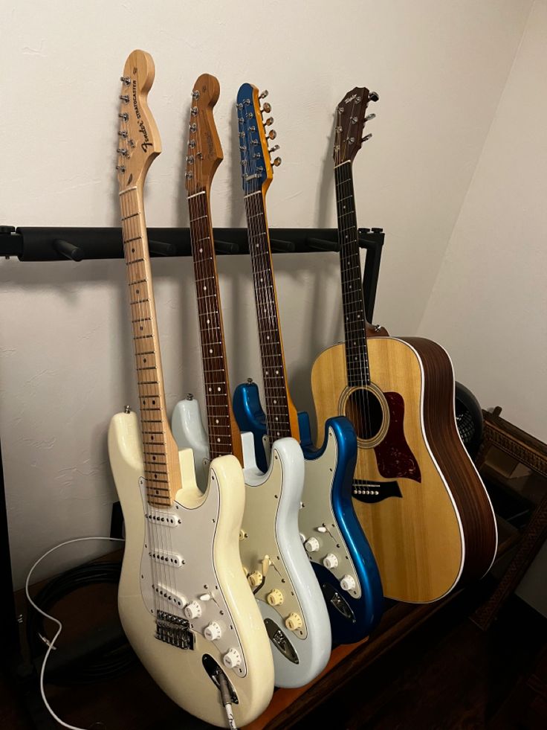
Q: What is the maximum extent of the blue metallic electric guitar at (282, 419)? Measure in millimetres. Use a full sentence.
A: In real life, the blue metallic electric guitar at (282, 419) is about 936 mm long.
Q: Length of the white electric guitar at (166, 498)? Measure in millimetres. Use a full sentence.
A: Measured along its longest side, the white electric guitar at (166, 498) is about 1009 mm.
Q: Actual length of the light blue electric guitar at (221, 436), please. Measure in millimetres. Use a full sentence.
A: End to end, the light blue electric guitar at (221, 436) spans about 972 mm.
